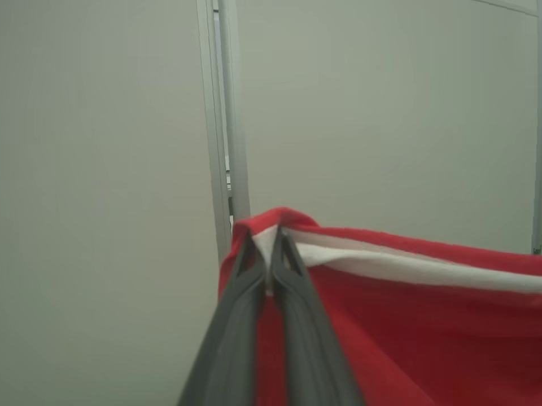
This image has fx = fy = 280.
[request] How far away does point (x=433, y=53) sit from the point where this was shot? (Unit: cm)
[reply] Close to 72.8 cm.
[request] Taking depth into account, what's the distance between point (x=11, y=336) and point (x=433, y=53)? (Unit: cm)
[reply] It's about 110.3 cm.
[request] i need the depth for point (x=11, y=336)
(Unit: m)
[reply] Roughly 0.441 m.
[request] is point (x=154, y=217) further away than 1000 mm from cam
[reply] no
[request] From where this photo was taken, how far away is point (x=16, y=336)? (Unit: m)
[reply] Roughly 0.444 m.
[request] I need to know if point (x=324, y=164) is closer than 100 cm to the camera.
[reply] yes
